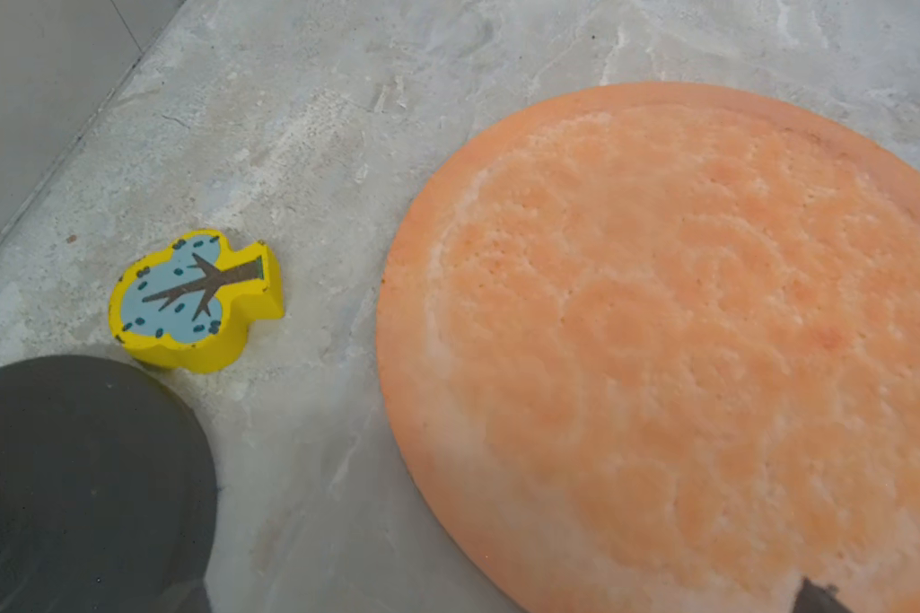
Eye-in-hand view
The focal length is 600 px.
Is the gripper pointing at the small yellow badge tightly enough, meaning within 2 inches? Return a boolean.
False

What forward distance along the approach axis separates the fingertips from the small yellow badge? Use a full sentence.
The approach-axis offset between the TCP and the small yellow badge is 4.2 inches.

